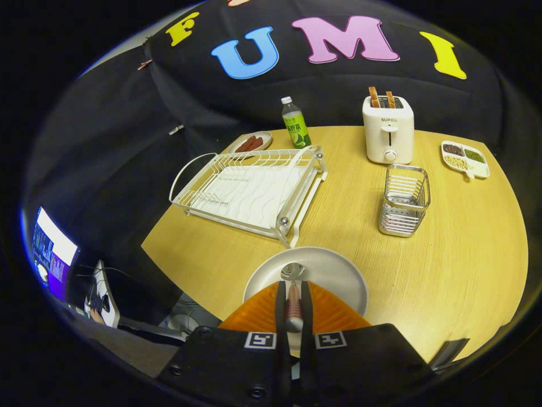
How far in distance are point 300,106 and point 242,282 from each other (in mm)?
737

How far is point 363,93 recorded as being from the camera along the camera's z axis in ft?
1.638

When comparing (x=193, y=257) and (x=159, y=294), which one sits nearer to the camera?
(x=193, y=257)

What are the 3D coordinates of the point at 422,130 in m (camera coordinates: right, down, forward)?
(0.572, -0.344, 0.484)

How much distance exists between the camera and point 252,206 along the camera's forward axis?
0.449 meters

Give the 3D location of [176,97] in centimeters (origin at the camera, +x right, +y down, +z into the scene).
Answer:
(-58.0, -70.9, 80.6)

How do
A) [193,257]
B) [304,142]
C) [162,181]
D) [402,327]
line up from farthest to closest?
[162,181] → [304,142] → [193,257] → [402,327]

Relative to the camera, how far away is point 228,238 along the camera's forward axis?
41.7cm

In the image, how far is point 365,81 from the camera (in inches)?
17.90

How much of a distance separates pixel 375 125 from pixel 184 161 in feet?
3.378

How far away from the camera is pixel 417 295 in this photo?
17.1 centimetres

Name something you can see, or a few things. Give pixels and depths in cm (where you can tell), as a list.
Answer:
- wire basket (405, 200)
- toaster (388, 130): 29.5 cm
- small dish (252, 142): 70.2 cm
- green-labelled bottle (296, 123): 48.0 cm
- wooden table (454, 255)
- dish rack (249, 189): 50.1 cm

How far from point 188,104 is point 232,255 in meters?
0.993

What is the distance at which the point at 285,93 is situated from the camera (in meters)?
0.635

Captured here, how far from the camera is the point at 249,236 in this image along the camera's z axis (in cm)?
39.8

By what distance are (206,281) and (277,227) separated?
22.1cm

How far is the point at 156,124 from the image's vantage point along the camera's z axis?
80.5cm

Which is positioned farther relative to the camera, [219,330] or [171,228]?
[171,228]
